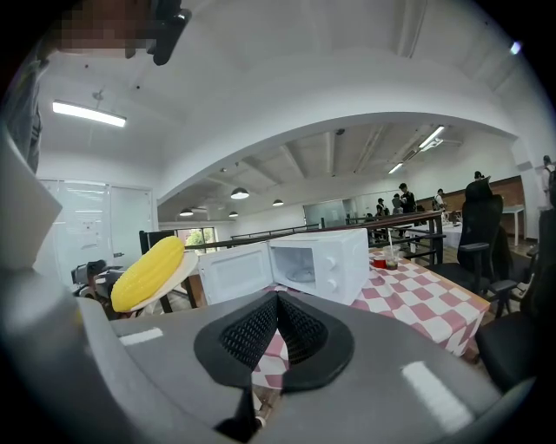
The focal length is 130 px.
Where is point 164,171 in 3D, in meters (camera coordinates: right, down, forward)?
(-2.578, -1.178, 2.279)

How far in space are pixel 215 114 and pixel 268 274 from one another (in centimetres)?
251.2

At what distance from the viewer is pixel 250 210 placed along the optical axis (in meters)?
5.18

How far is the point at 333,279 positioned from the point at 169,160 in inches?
135.66

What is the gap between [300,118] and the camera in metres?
1.28

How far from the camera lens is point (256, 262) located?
65.1cm

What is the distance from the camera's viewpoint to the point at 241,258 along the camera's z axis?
59.9cm

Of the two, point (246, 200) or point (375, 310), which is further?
point (246, 200)

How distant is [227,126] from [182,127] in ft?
3.98

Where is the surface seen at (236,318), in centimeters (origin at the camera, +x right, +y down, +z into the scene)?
(-2.5, 5.5, 6.4)

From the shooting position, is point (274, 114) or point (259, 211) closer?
point (274, 114)

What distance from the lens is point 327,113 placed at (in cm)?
117.7

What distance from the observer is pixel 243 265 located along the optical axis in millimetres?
601

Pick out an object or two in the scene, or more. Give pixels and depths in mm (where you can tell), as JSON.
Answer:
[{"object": "red cup", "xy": [380, 261], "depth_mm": 641}, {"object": "microwave", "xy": [317, 265], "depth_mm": 449}, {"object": "corn", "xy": [147, 272]}]

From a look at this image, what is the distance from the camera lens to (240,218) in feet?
17.32

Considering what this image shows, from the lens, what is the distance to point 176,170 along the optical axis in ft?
6.88

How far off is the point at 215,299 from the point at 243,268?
0.19 metres

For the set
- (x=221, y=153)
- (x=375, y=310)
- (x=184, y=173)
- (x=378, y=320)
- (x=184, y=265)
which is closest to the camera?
(x=378, y=320)
